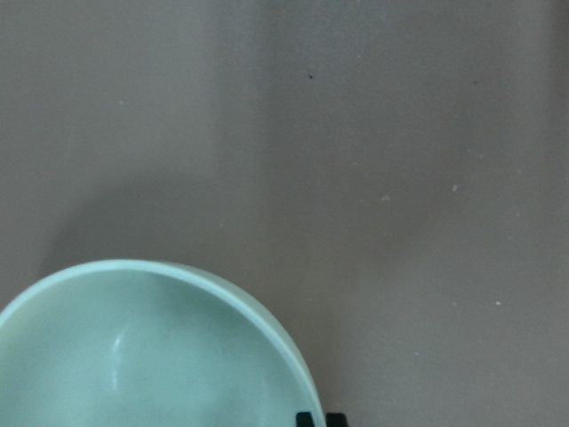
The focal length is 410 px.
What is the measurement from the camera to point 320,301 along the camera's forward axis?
18.8 cm

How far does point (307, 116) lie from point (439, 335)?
0.378 ft

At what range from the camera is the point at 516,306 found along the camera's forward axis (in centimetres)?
18.3

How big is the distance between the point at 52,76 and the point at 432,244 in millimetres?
186

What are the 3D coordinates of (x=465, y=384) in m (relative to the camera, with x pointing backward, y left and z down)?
(-0.188, -0.082, 0.079)

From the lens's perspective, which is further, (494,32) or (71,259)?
(71,259)

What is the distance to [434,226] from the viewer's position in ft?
0.595

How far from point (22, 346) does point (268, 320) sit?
106mm

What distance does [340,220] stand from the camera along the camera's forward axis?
184mm

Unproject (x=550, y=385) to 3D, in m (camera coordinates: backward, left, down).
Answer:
(-0.186, -0.120, 0.079)

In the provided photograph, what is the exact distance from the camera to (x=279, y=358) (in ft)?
0.607

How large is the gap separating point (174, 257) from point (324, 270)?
2.73 inches

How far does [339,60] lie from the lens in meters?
0.176

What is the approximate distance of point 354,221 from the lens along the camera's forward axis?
0.183 metres

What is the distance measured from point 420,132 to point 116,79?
135 millimetres

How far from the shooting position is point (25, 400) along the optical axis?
178 millimetres

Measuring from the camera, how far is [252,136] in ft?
0.597

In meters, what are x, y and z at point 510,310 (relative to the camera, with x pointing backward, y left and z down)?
(-0.183, -0.100, 0.044)

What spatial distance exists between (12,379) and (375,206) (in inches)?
6.82
